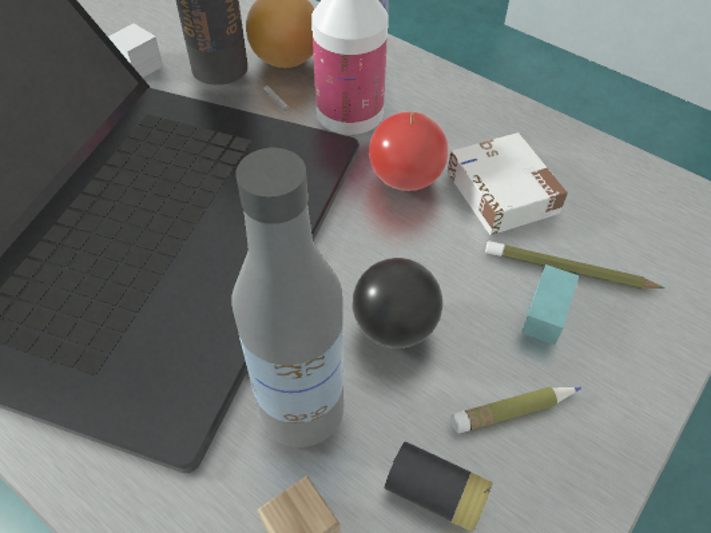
(1) Give an estimate of the distance between the block at x=551, y=305 and the battery at x=439, y=485. Report lengths in cm. A rough figure will do. Reply in plain English.
Solution: I'd say 17 cm.
(2) Camera distance of point x=350, y=104, in cm? A rough figure will do. Reply in plain English.
Solution: 61 cm from the camera.
(3) The block at x=551, y=305 or the bottle at x=288, y=305: which one is farther away from the camera? Reply in plain English.
Solution: The block is the farther one.
(4) Compute the depth of the battery at x=439, y=485 in camera coordinates. Report lengths in cm. A rough figure will do. Reply in plain English.
Solution: The depth is 40 cm.
